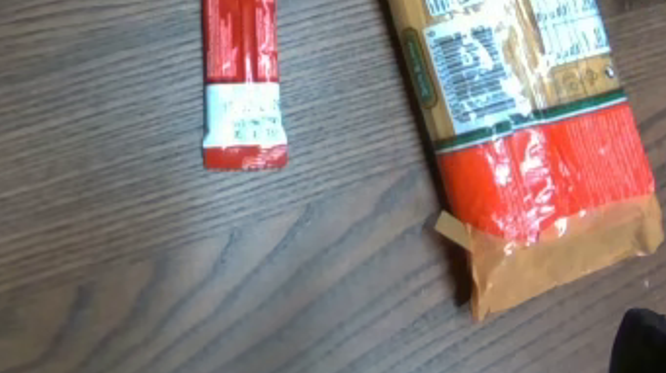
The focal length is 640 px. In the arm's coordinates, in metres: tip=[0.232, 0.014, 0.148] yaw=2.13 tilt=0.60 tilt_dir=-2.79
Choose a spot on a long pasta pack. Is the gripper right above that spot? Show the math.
Long pasta pack: pixel (549, 186)
Where the gripper would land: (206, 254)
Offset right in the image ≈ 0.130 m
Offset up in the image ≈ 0.028 m
Image right, in the arm's axes = (cos(yaw), sin(yaw)) = (cos(2.13), sin(2.13)) = (-0.531, 0.848)
Image up, in the arm's axes = (-sin(yaw), cos(yaw)) = (-0.848, -0.531)
Move = offset right · image right + offset up · image up = 0.130 · (-0.531, 0.848) + 0.028 · (-0.848, -0.531) = (-0.093, 0.095) m
Target = tip + move = (0.232, 0.014) + (-0.093, 0.095) = (0.139, 0.109) m
Length of the move = √((-0.093)² + 0.095²) = 0.133 m
Lined up (within 0.02 m)? 0.133 ≥ 0.02, so no
